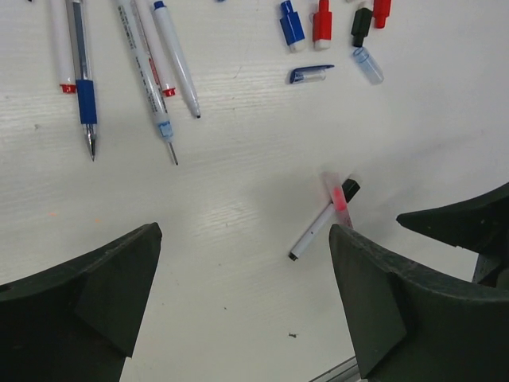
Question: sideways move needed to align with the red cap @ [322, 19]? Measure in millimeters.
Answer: 64 mm right

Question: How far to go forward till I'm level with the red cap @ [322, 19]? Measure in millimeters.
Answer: 207 mm

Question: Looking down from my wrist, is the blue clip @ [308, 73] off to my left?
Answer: No

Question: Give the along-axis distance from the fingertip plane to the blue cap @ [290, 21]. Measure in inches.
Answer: 8 in

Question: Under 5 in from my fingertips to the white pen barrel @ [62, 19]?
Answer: No

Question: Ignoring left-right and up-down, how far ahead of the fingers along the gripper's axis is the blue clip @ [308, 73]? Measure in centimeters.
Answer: 18 cm

